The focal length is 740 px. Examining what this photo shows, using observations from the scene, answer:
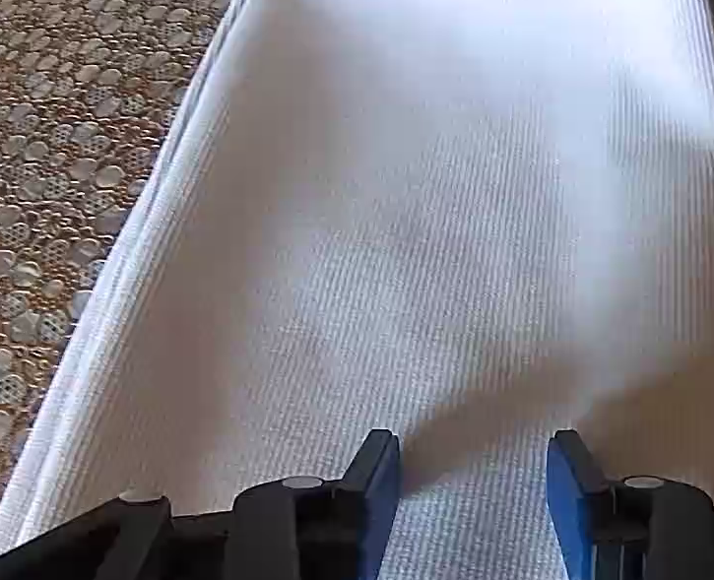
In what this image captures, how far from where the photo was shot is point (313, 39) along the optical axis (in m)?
0.236

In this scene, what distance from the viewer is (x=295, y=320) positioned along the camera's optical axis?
0.191 metres

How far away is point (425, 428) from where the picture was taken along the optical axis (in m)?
0.168

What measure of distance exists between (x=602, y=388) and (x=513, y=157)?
0.073 m

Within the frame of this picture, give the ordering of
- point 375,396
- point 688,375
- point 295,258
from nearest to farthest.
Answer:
1. point 688,375
2. point 375,396
3. point 295,258

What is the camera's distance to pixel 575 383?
0.538 feet

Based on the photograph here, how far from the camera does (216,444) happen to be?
0.571ft

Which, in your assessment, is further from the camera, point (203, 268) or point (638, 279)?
point (203, 268)

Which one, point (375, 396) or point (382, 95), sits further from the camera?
point (382, 95)

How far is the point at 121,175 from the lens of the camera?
254 millimetres

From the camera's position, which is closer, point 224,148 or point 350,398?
point 350,398

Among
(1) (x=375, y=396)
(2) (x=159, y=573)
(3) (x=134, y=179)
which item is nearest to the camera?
(2) (x=159, y=573)

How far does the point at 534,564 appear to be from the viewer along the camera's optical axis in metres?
0.145

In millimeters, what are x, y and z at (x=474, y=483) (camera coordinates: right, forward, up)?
(25, 159, -43)

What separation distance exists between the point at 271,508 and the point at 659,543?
0.166 feet

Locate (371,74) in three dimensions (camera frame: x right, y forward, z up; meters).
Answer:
(0.004, 0.227, 0.068)

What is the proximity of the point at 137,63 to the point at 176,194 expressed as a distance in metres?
0.124

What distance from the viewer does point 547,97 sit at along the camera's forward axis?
7.99 inches

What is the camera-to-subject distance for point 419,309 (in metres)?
0.187

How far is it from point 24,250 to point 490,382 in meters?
0.166

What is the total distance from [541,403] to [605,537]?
0.070 meters

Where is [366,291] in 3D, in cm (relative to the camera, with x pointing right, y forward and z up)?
(0.3, 19.3, 0.0)

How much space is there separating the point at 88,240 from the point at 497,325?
0.140 metres
